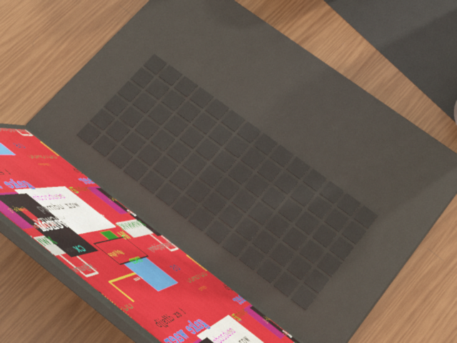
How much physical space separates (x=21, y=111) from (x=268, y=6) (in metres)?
0.266

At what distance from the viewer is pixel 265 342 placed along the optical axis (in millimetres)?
672

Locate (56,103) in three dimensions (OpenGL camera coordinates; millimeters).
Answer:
(-161, 63, -811)

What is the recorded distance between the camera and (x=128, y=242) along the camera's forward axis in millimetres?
684

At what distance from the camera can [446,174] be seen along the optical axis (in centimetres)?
80.0

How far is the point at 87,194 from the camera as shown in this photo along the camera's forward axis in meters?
0.729

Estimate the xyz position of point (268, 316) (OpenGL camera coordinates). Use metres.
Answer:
(0.034, -0.124, -0.738)

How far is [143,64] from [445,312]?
36.1 cm

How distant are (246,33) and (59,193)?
0.885 feet

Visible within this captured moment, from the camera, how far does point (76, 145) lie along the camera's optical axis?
0.796m

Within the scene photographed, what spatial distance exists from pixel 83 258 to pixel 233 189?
0.222 metres

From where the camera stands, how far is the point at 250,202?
78.0 cm

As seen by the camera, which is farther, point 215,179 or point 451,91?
point 451,91

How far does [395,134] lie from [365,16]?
5.47 inches

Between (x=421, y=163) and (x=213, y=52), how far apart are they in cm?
22.5

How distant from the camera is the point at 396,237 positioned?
30.49 inches

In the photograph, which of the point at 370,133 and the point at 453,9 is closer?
the point at 370,133

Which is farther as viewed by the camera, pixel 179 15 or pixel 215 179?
pixel 179 15

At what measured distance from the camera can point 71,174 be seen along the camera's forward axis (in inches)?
29.71

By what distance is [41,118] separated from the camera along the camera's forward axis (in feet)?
2.640

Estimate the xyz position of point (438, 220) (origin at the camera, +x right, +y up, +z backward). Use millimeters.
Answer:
(192, -45, -795)
